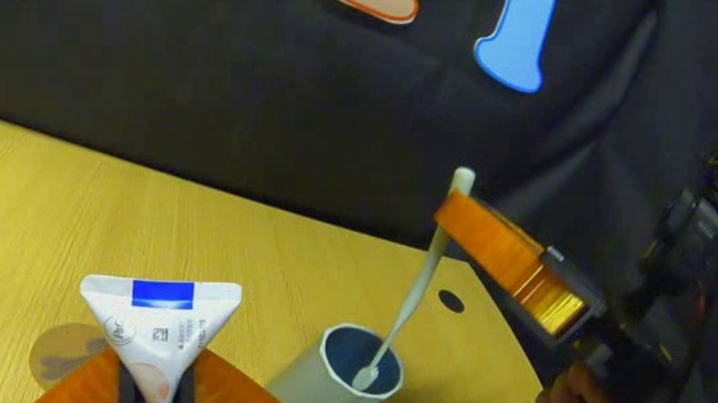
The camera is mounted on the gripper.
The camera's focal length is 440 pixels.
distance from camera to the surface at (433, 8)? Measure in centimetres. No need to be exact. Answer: 54 centimetres
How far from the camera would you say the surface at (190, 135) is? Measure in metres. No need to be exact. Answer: 0.53 metres
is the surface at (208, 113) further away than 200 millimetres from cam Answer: Yes
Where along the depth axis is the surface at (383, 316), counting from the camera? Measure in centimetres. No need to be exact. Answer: 53 centimetres
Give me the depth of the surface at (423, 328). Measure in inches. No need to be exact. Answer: 22 inches
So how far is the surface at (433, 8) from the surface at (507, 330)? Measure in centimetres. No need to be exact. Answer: 57 centimetres
